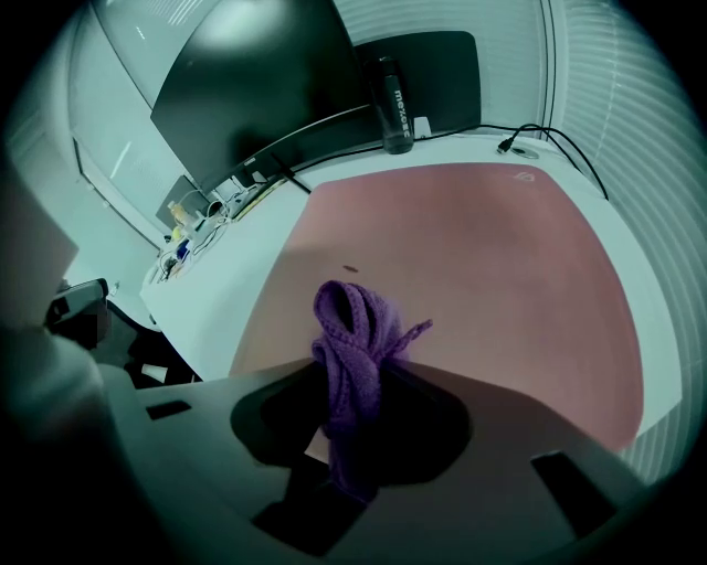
Please report the distance between the lens and the spot at (x=246, y=196). Roughly is fine. Answer: 0.50 metres
What's the camera depth reading for the spot at (x=334, y=190)? Roughly is fine. Answer: 0.30 metres
Find the distance between the spot at (x=428, y=385) and the camera. Roughly is fine. Answer: 0.06 metres
Work out how far the spot at (x=454, y=219) is from the camera's viewpoint. Roughly is fine. Answer: 0.17 metres
Need the closer of the spot at (x=270, y=283) and the spot at (x=405, y=237) to the camera. Answer: the spot at (x=405, y=237)
Estimate the camera's range to the spot at (x=302, y=193). Roughly is fine. Answer: 0.34 metres
Please determine how far apart the spot at (x=270, y=283) and the spot at (x=246, y=196) are. Roughly is fine. Answer: 0.48 metres
